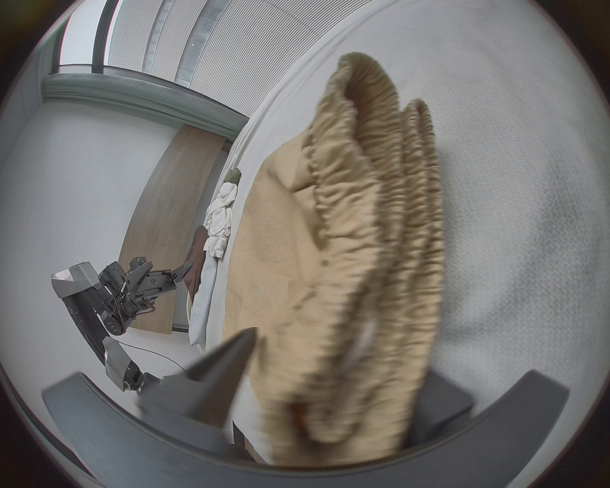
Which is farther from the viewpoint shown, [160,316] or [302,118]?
[160,316]

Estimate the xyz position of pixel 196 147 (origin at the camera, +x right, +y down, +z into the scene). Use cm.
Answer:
(-82.1, -74.1, 100.8)

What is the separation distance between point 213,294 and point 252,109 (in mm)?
1324

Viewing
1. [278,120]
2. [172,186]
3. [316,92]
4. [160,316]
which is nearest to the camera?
[316,92]

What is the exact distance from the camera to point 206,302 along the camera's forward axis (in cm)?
42.0

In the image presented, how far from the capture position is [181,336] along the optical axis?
2.583ft

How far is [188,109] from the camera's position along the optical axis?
0.835m

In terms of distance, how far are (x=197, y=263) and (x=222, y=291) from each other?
247 mm

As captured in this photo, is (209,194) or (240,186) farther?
(209,194)

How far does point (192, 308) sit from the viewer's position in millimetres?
481

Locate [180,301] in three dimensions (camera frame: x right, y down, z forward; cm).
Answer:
(-74.0, 34.1, 81.9)

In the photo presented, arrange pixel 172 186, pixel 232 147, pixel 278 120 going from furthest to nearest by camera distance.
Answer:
pixel 232 147, pixel 172 186, pixel 278 120

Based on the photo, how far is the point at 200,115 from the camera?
0.915 meters

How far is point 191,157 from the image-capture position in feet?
3.219

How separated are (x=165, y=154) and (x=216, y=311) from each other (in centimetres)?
123.5

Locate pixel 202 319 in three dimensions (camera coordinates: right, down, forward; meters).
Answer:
(-0.294, 0.213, 0.405)

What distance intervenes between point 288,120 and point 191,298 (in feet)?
2.019

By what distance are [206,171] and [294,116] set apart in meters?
1.082

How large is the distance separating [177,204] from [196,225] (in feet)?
0.607

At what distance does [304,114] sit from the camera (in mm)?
229

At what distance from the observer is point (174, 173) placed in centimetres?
89.5

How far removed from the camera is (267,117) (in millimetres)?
444

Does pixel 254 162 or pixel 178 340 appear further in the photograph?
pixel 178 340
